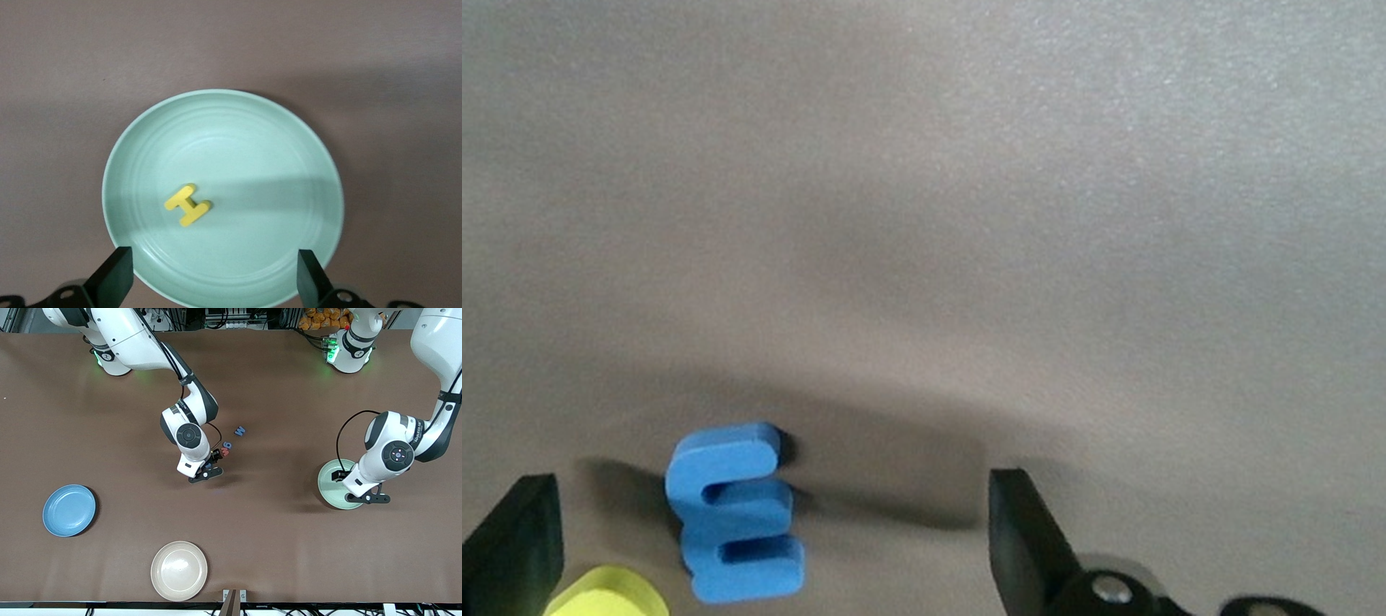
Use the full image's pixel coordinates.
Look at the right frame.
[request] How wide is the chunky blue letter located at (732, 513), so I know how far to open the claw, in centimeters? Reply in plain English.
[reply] Measured across, the chunky blue letter located at (732, 513) comes to 2.3 cm.
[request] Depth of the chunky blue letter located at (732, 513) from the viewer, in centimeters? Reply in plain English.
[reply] From the viewpoint of this photo, the chunky blue letter located at (732, 513) is 14.7 cm away.
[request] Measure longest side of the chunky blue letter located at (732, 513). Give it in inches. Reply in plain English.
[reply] Judging from the image, the chunky blue letter located at (732, 513) is about 1.5 in long.
